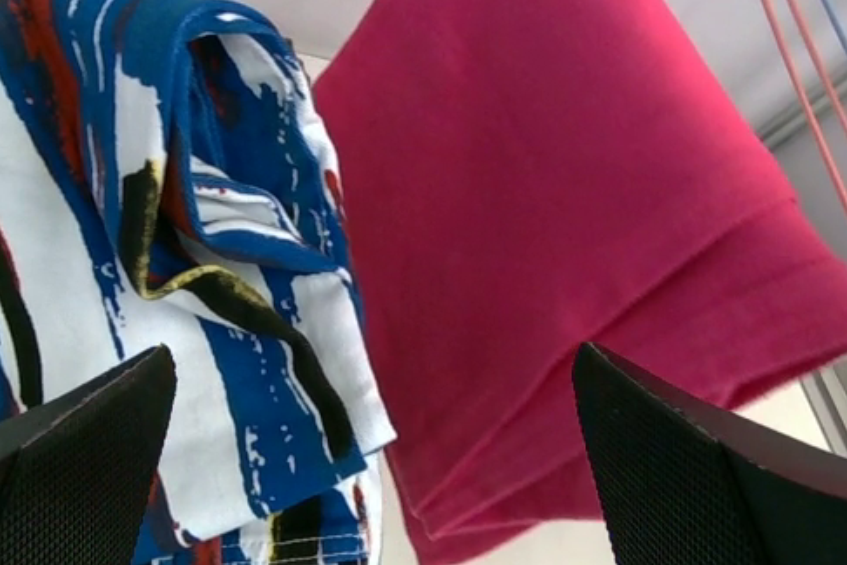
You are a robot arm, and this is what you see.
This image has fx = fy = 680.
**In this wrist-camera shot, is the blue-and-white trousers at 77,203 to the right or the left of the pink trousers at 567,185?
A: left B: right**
A

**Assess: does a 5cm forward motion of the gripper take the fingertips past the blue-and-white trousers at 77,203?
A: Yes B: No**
B

